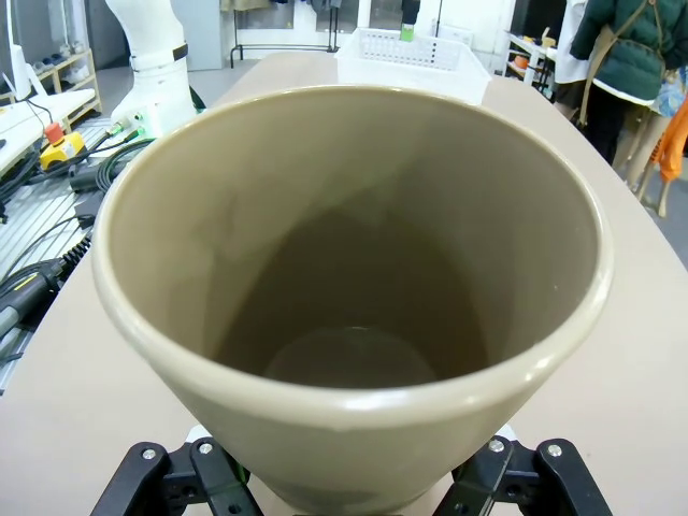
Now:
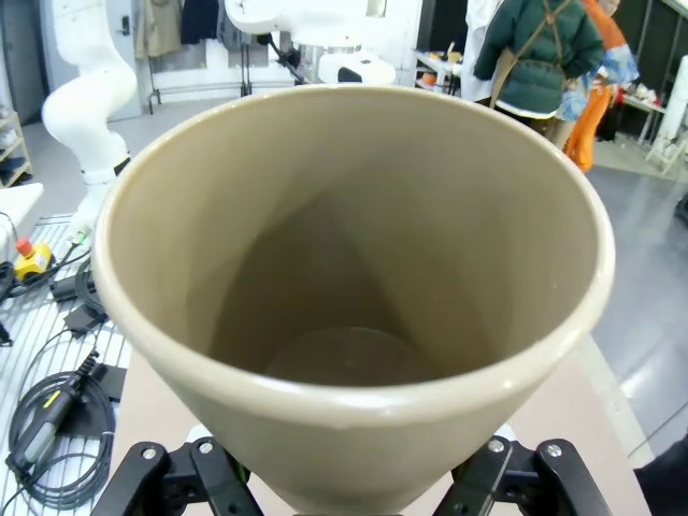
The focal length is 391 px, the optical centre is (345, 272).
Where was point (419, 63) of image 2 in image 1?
[512, 46]
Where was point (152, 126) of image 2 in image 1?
[230, 79]
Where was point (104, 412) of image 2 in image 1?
hidden
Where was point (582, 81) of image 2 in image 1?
[680, 74]
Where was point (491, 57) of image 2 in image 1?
[590, 34]
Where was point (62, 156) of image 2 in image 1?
hidden
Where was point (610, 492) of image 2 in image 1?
out of view
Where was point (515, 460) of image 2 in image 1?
on the gripper
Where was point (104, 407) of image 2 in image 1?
hidden
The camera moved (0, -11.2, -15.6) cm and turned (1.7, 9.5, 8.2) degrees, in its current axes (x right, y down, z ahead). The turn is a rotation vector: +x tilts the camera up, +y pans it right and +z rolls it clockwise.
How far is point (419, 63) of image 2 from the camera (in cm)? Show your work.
Match in image 1: (512, 46)
Lens distortion: too large to triangulate
Estimated depth ≈ 303.3 cm
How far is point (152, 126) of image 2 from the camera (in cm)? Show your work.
Match in image 1: (230, 79)
Lens distortion: too large to triangulate
Estimated depth ≈ 293.3 cm
